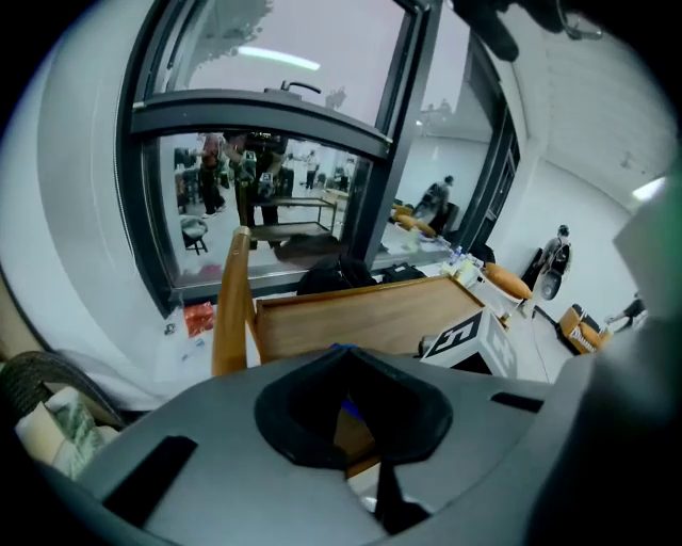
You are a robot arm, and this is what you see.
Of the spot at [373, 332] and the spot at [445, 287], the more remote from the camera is the spot at [445, 287].
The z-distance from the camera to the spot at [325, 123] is 408 millimeters.
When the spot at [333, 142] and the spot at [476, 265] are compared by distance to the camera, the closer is the spot at [333, 142].
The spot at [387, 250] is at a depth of 1289 millimeters.
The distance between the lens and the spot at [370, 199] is 699 millimeters.
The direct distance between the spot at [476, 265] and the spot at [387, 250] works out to 1392 millimeters.
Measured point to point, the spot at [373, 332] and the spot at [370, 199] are 598 millimeters apart.
